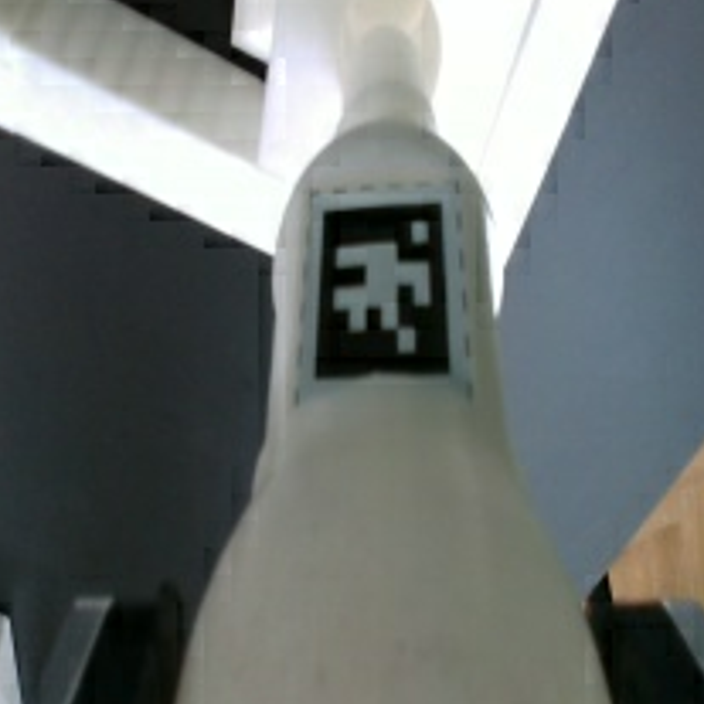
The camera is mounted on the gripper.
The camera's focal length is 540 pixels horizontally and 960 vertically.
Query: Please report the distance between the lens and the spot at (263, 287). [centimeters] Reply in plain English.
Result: The camera sees the spot at (263, 287) at a depth of 24.8 cm.
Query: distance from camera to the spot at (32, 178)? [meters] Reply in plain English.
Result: From the lens, the spot at (32, 178) is about 0.227 m away.
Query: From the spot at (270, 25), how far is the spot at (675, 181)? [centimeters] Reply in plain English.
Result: The distance from the spot at (270, 25) to the spot at (675, 181) is 16.2 cm.
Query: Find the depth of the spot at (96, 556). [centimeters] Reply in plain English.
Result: Relative to the camera, the spot at (96, 556) sits at a depth of 34.8 cm.
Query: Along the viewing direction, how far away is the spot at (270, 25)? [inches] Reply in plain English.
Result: Along the camera's viewing axis, the spot at (270, 25) is 7.4 in out.
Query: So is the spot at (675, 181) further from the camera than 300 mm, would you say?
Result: No.
